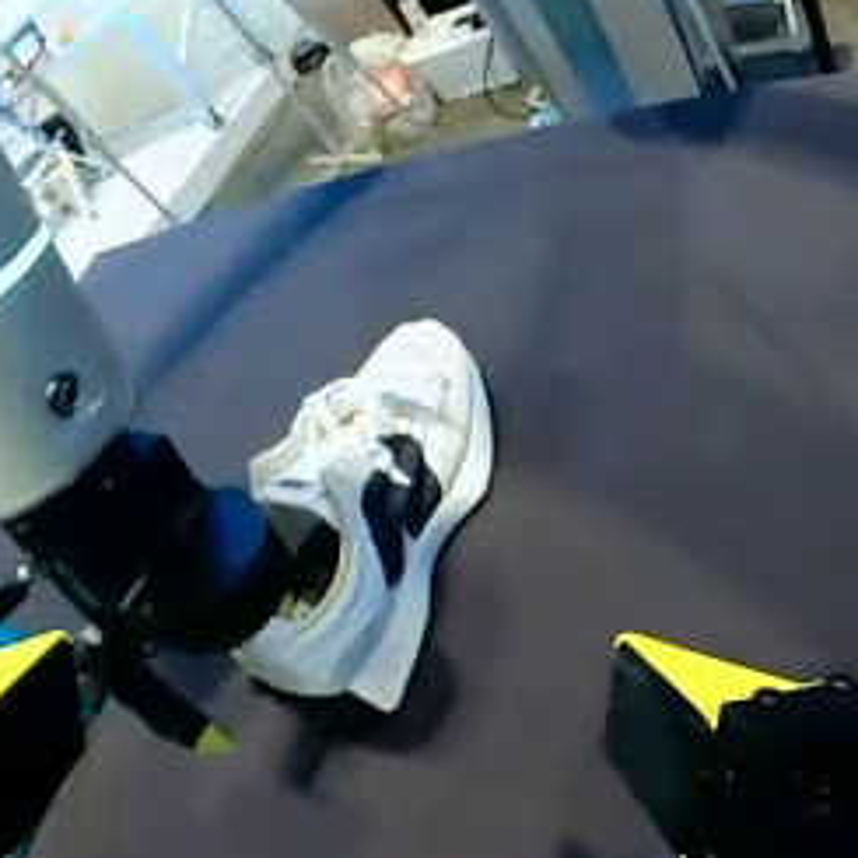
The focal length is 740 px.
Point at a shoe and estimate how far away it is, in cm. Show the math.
Location: (390, 453)
Edges: (252, 463), (443, 542)
Span in pixels = sqrt((443 - 252)^2 + (542 - 463)^2) = 207 px
Real span ≈ 13.2 cm
Depth = focal length * real span / span in pixels = 740 * 13.2 / 207 = 47.2 cm
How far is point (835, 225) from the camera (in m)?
0.44
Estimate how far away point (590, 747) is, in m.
0.34
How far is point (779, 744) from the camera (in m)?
0.06
